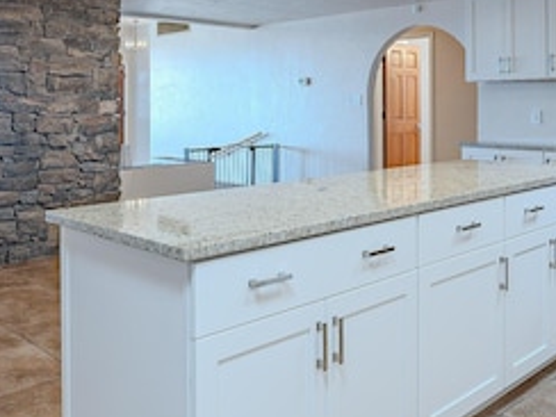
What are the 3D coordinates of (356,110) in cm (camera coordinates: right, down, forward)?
(86, -111, 729)

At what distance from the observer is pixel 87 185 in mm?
5660

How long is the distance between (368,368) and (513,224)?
105cm

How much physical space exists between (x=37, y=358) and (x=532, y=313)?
92.7 inches

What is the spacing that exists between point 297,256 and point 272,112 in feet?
21.2

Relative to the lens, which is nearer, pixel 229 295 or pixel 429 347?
pixel 229 295

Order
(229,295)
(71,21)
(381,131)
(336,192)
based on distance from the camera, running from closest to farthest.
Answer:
(229,295)
(336,192)
(71,21)
(381,131)

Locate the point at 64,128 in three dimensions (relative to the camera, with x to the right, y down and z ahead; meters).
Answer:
(-1.78, -0.68, 5.43)

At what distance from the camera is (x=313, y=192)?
2.52 metres

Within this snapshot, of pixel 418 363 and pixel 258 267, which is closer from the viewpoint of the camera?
pixel 258 267

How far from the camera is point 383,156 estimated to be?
8.01 metres

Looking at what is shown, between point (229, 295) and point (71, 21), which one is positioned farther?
point (71, 21)

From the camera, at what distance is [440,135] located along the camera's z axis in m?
8.34

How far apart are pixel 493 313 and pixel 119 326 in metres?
1.54

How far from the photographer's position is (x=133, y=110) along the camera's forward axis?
26.2 feet

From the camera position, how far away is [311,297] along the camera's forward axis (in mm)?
1918

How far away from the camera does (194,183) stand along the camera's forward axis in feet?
22.1

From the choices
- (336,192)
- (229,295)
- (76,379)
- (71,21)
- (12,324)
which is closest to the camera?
(229,295)

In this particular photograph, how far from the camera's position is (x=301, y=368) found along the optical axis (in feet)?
6.29

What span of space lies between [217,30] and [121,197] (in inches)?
140

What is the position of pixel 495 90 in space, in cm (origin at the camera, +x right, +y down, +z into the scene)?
(192, -107, 586)

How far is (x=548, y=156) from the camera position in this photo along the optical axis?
5175mm

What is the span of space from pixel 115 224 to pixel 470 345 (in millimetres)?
1469
